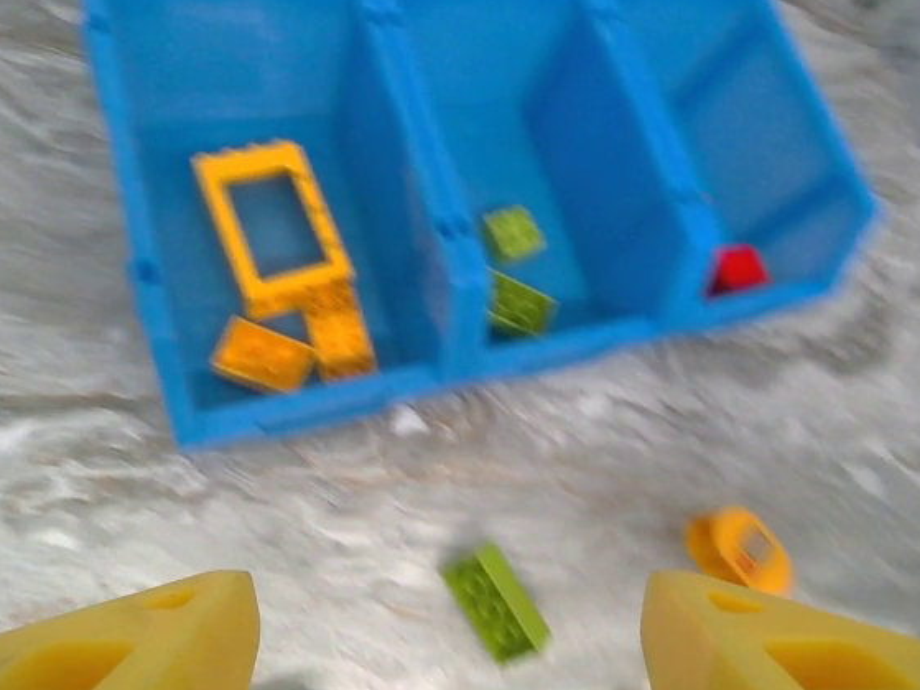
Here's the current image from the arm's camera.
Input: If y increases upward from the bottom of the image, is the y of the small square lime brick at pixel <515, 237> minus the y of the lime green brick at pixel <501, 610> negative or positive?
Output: positive
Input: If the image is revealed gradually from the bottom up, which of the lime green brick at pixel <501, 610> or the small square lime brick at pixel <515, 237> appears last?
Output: the small square lime brick
